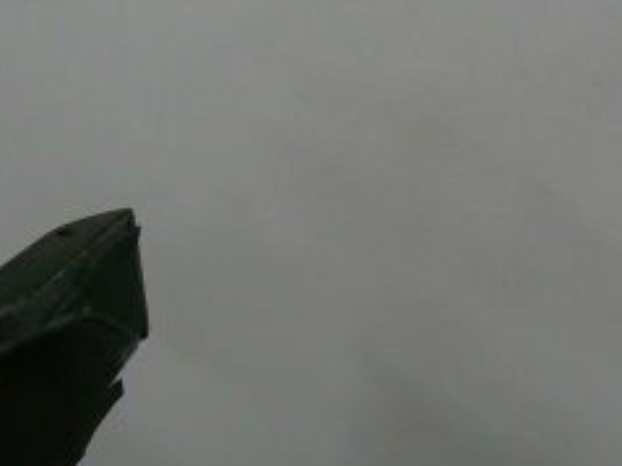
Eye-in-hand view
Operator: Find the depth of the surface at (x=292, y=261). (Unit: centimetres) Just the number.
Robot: 17.9
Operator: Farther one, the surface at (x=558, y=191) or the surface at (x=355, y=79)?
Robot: surface at (x=355, y=79)
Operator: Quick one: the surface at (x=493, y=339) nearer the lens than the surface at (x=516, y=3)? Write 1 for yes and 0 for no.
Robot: 1
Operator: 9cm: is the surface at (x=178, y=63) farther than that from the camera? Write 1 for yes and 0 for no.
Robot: 1
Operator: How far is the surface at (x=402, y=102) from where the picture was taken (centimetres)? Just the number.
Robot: 20.4
